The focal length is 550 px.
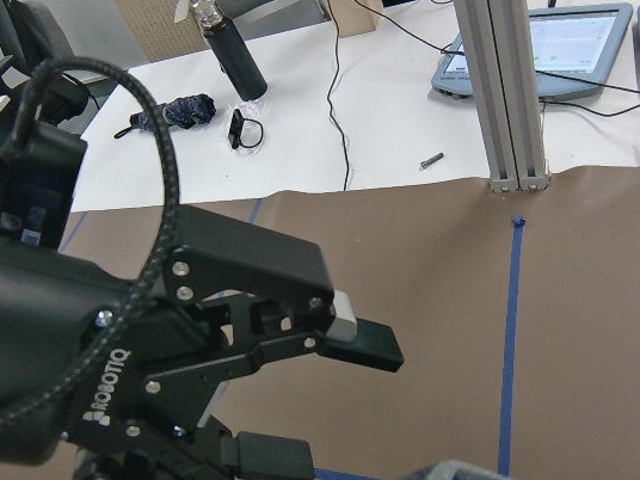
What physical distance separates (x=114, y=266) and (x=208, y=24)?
59.4 centimetres

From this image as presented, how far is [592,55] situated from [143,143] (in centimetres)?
99.8

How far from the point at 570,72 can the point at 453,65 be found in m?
0.23

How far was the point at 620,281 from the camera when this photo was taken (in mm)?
576

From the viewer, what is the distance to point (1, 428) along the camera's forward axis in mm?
193

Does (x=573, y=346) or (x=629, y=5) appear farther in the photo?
(x=629, y=5)

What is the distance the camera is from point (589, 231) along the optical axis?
62.6 cm

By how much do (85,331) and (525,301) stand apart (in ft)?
1.67

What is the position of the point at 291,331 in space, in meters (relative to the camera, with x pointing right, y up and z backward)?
(-0.012, -0.039, -0.237)

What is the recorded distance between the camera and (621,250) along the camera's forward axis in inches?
23.50

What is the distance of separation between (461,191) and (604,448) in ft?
1.19

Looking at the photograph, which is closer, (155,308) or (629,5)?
(155,308)

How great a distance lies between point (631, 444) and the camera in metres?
0.48

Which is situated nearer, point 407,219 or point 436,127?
point 407,219

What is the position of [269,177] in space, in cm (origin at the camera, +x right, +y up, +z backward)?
(-10.1, 12.5, -110.3)

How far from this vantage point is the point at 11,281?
20.0 cm

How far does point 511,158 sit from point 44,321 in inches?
22.65

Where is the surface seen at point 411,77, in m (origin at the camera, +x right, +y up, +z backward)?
(0.186, 0.332, -1.130)

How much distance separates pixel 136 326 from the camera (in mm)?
216

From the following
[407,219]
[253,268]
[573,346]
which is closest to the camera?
[253,268]

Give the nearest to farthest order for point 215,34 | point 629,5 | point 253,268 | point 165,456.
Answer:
1. point 253,268
2. point 165,456
3. point 629,5
4. point 215,34

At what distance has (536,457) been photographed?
1.643 feet

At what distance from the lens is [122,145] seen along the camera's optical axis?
1.41 metres
